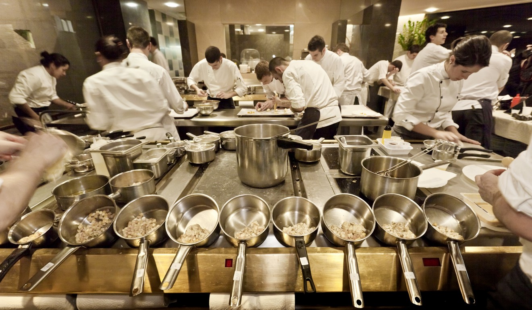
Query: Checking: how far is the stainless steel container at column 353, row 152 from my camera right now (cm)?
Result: 108.5 cm
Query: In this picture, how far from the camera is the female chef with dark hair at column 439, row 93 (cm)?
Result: 155.6 cm
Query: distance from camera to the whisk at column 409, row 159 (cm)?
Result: 98.8 cm
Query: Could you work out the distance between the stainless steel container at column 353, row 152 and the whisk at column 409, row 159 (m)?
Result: 0.203 m
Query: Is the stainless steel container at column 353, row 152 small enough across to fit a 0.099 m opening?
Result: no
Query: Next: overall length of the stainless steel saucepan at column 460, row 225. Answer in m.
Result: 0.364 m
